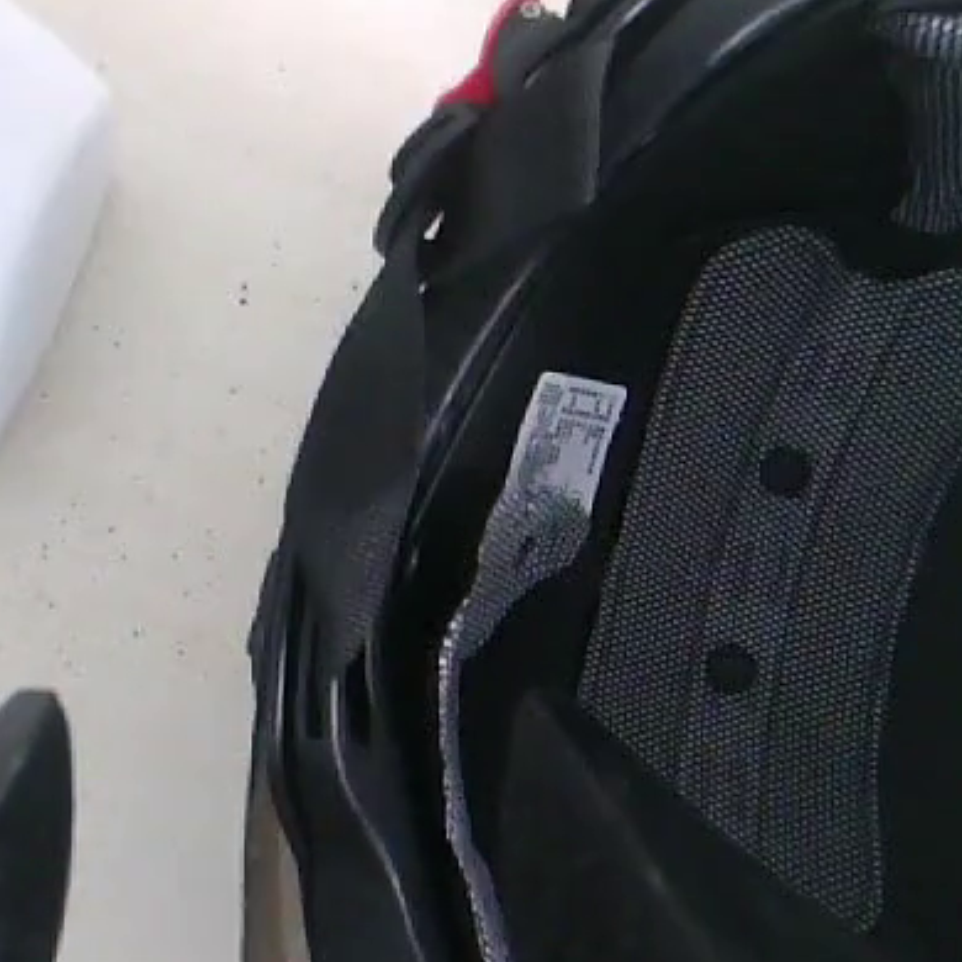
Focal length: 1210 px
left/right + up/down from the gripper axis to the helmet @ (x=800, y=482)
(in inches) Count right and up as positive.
(5.0, -1.7)

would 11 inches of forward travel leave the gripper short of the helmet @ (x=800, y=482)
No

